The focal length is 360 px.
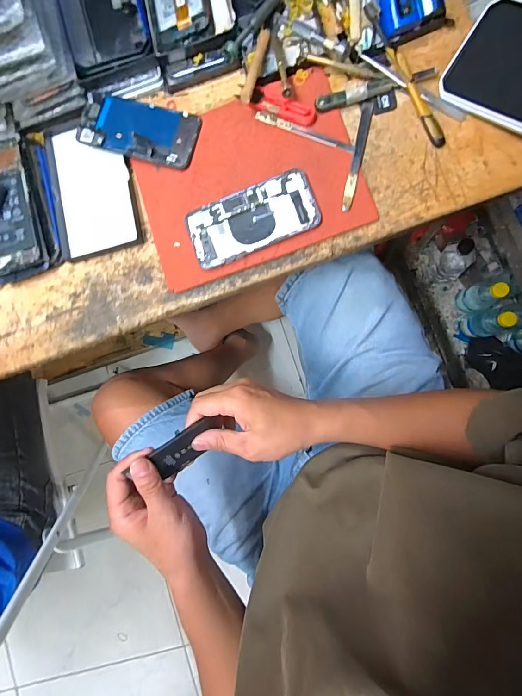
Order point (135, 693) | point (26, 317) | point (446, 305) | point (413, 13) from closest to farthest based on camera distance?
point (413, 13) < point (26, 317) < point (446, 305) < point (135, 693)

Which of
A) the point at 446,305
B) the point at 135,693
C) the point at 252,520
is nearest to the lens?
the point at 252,520

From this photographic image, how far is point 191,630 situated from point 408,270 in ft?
2.88

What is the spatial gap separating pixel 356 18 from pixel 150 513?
572mm

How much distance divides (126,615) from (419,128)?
137.4cm

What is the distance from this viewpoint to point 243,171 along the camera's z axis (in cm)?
43.4

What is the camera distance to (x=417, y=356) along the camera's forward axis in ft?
1.65

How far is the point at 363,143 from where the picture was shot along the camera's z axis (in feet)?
1.35

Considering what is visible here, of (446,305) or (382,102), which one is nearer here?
(382,102)

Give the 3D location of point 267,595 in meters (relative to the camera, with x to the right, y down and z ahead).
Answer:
(0.007, 0.242, 0.356)

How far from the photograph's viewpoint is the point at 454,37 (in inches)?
16.02

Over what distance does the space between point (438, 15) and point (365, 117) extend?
0.392ft

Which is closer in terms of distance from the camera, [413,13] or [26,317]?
[413,13]

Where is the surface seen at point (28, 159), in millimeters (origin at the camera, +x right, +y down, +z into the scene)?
(-289, -235, 454)

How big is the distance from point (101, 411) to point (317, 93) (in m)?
0.54

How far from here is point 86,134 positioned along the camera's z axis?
17.64 inches

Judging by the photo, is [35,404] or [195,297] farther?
[35,404]

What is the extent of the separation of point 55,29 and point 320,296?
0.45 metres

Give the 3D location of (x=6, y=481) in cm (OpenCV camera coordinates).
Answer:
(-44.6, 23.5, 63.9)

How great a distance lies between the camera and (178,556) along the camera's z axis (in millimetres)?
345

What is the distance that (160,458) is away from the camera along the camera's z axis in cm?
36.8

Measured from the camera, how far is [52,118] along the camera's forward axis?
46.1 centimetres

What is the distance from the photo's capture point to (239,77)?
44.0 centimetres
